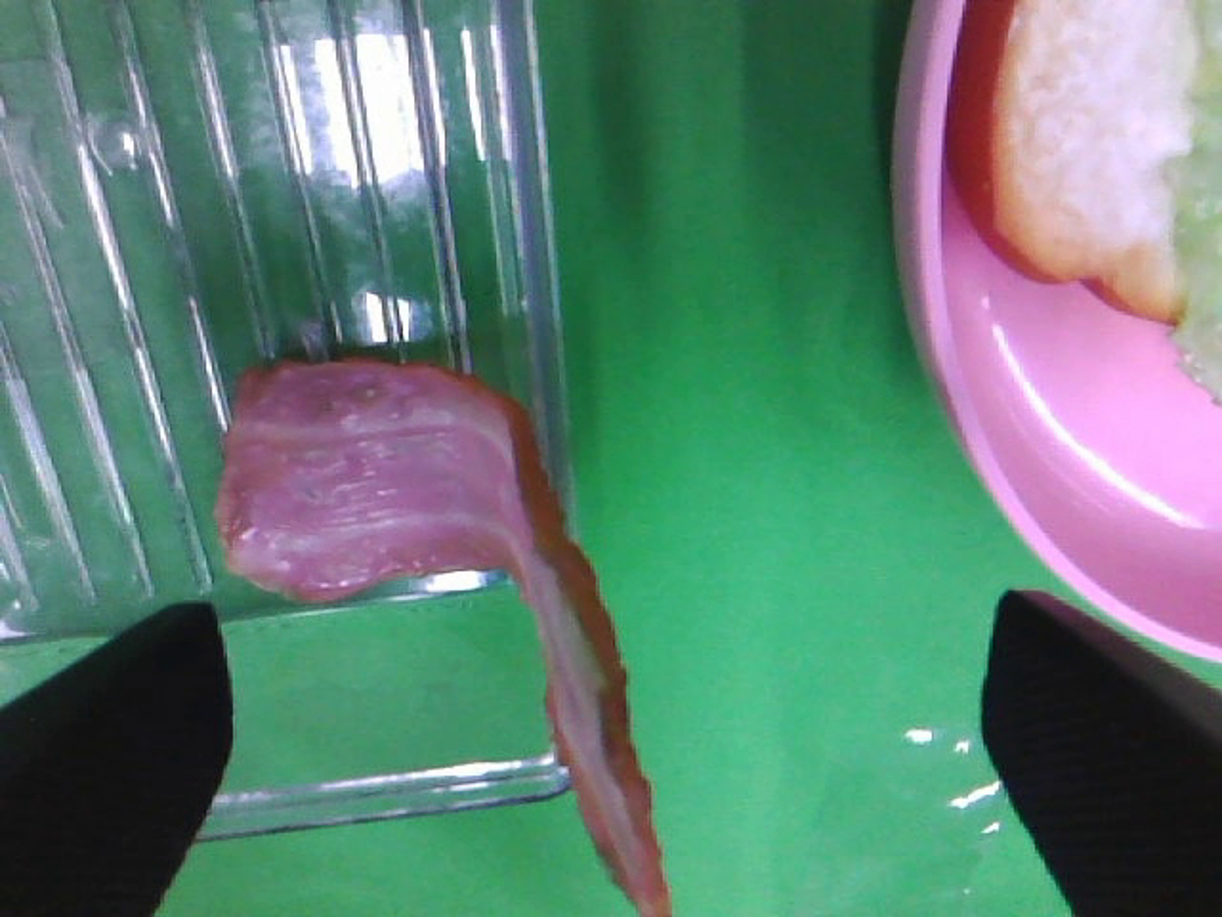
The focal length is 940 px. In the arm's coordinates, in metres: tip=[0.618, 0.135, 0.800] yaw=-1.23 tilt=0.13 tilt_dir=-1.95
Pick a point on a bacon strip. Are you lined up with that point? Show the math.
Bacon strip: pixel (371, 472)
Where the gripper would land: (606, 664)
Gap right in the picture ~ -0.037 m
Gap up in the picture ~ -0.005 m, ignoring height (the point only appears above the landing spot because of the viewpoint)
Picture right, in the arm's axes = (cos(yaw), sin(yaw)) = (cos(-1.23), sin(-1.23)) = (0.334, -0.942)
Picture up, in the arm's axes = (-sin(yaw), cos(yaw)) = (0.942, 0.334)
Move = gap right * picture right + gap up * picture up = -0.037 * (0.334, -0.942) + (-0.005) * (0.942, 0.334) = (-0.017, 0.033) m
New position = tip + move = (0.618, 0.135) + (-0.017, 0.033) = (0.601, 0.168) m
Distance to move = sqrt((-0.017)**2 + 0.033**2) = 0.037 m
Lined up (within 0.02 m)? 0.037 >= 0.02, so no
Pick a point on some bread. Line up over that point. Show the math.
Bread: pixel (1072, 106)
Where the gripper would land: (606, 664)
Gap right in the picture ~ 0.074 m
Gap up in the picture ~ 0.063 m
Picture right, in the arm's axes = (cos(yaw), sin(yaw)) = (cos(-1.23), sin(-1.23)) = (0.334, -0.942)
Picture up, in the arm's axes = (-sin(yaw), cos(yaw)) = (0.942, 0.334)
Move = gap right * picture right + gap up * picture up = 0.074 * (0.334, -0.942) + 0.063 * (0.942, 0.334) = (0.084, -0.049) m
New position = tip + move = (0.618, 0.135) + (0.084, -0.049) = (0.702, 0.086) m
Distance to move = sqrt(0.084**2 + (-0.049)**2) = 0.097 m
Already lined up (within 0.02 m)? 0.097 >= 0.02, so no
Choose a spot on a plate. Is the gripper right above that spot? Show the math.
Plate: pixel (1089, 434)
Where the gripper would land: (606, 664)
Gap right in the picture ~ 0.099 m
Gap up in the picture ~ 0.001 m
Picture right, in the arm's axes = (cos(yaw), sin(yaw)) = (cos(-1.23), sin(-1.23)) = (0.334, -0.942)
Picture up, in the arm's axes = (-sin(yaw), cos(yaw)) = (0.942, 0.334)
Move = gap right * picture right + gap up * picture up = 0.099 * (0.334, -0.942) + 0.001 * (0.942, 0.334) = (0.034, -0.093) m
New position = tip + move = (0.618, 0.135) + (0.034, -0.093) = (0.652, 0.042) m
Distance to move = sqrt(0.034**2 + (-0.093)**2) = 0.099 m
Lined up (within 0.02 m)? 0.099 >= 0.02, so no
